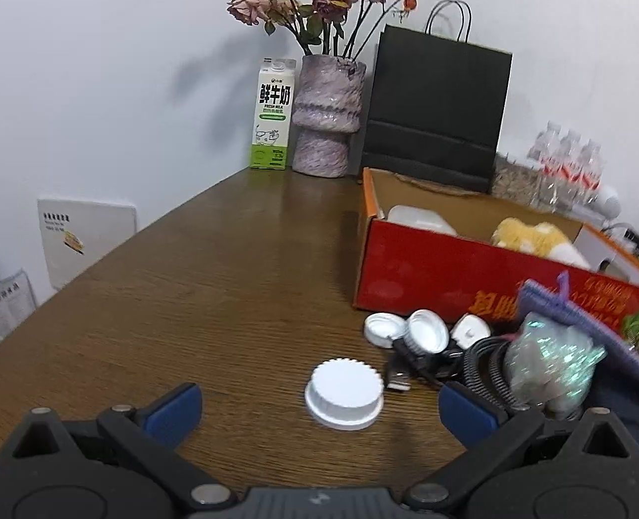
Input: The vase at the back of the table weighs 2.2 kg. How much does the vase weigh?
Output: 2.2 kg
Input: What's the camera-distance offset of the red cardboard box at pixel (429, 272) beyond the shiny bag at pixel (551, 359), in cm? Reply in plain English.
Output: 8.8 centimeters farther.
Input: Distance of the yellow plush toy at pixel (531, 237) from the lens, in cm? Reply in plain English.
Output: Somewhere near 38.6 centimeters.
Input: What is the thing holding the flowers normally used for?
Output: It is a vase, normally used for holding and displaying flowers.
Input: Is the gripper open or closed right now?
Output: The gripper is open, with a wide gap between its blue pads.
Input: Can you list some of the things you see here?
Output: I can see a vase of flowers, a milk carton, a black paper bag, a red cardboard box, white caps, black cables, a shiny bag and some clear bottles on a brown table.
